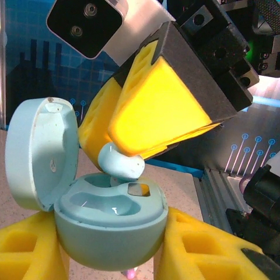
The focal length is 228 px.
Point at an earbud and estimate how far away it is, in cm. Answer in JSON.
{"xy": [121, 163], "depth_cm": 9.1}
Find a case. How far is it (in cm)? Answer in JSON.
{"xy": [108, 228], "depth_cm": 6.2}
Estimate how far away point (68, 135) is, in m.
0.10
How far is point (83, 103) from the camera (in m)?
0.74
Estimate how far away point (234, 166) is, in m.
0.69
